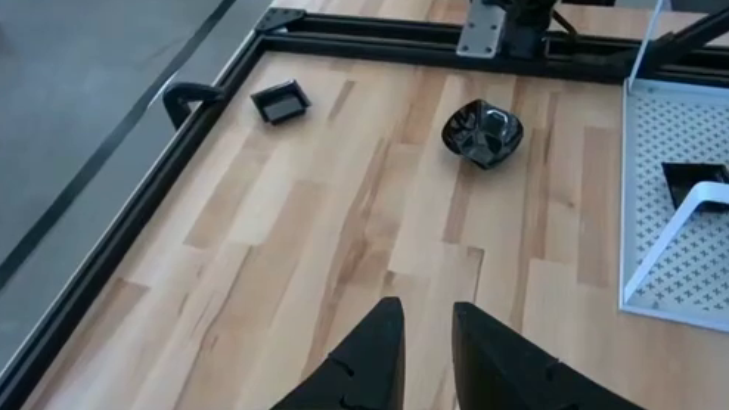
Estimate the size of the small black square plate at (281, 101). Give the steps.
Physical span ≈ 5.9 cm
Edges: (259, 111), (303, 94)
Span in the image = sqrt((303 - 259)^2 + (111 - 94)^2) = 47 px
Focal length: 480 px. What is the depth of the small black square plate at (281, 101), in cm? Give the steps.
Depth = focal length * physical span / span in the image = 480 * 5.9 / 47 = 60.3 cm
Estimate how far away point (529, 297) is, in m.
0.44
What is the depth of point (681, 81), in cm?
57.5
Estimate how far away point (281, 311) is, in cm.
44.6
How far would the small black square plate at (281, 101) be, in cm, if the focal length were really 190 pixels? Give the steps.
Depth = focal length * physical span / span in the image = 190 * 5.9 / 47 = 23.9 cm
